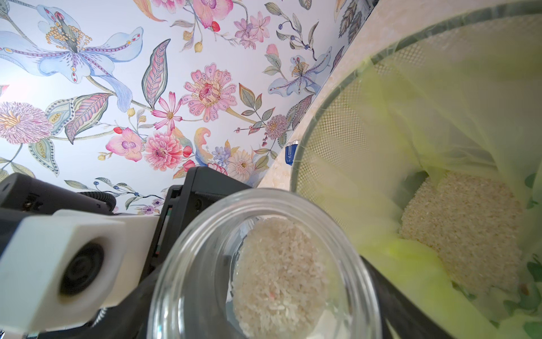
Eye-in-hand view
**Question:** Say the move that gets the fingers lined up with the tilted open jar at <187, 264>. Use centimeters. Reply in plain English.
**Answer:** About 3.5 cm to the left and 1.2 cm up.

